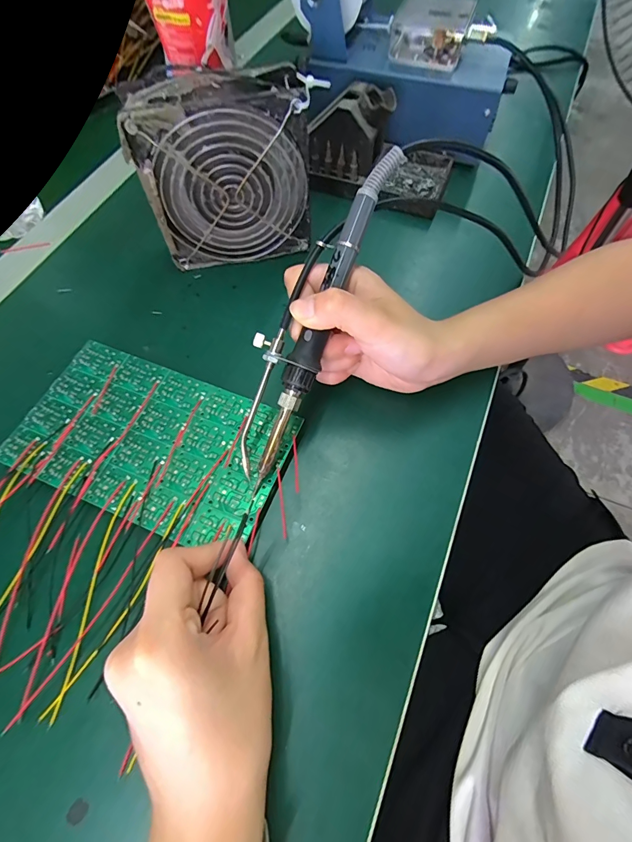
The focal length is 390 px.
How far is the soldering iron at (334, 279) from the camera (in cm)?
23.9
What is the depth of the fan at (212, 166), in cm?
30.0
